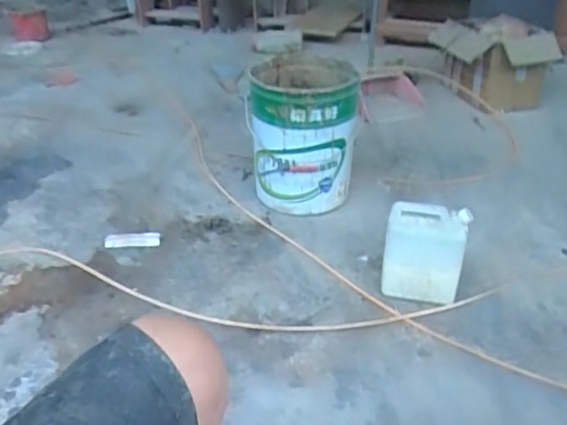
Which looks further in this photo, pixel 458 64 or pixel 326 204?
pixel 458 64

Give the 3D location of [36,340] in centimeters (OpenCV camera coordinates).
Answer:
(-50.3, 26.1, 110.7)

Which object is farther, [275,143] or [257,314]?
[275,143]

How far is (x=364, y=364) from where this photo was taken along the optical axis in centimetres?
102.5

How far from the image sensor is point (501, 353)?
105.0cm

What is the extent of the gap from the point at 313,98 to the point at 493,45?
2.646 feet

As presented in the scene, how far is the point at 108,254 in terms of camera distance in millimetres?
1360

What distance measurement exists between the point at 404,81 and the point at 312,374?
49.90 inches

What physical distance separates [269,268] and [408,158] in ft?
2.044

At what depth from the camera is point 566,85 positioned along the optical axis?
5.913 ft

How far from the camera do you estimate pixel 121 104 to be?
2.098m

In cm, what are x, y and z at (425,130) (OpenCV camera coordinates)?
(45.4, -26.1, 173.8)

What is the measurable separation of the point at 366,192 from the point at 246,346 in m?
0.605

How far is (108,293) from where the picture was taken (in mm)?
1186

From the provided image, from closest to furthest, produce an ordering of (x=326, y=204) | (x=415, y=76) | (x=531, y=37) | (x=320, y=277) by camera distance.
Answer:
(x=320, y=277)
(x=326, y=204)
(x=531, y=37)
(x=415, y=76)

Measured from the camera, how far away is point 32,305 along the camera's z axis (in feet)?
3.924

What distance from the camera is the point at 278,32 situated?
7.891 feet

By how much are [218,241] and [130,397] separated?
980 mm

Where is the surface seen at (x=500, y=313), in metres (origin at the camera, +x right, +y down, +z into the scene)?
(0.448, 0.208, 1.119)

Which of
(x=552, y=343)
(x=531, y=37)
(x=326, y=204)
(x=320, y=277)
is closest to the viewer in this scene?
(x=552, y=343)

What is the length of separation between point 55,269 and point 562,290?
115.3 centimetres

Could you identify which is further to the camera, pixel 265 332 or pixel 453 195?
pixel 453 195

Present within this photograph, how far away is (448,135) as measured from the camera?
1686mm
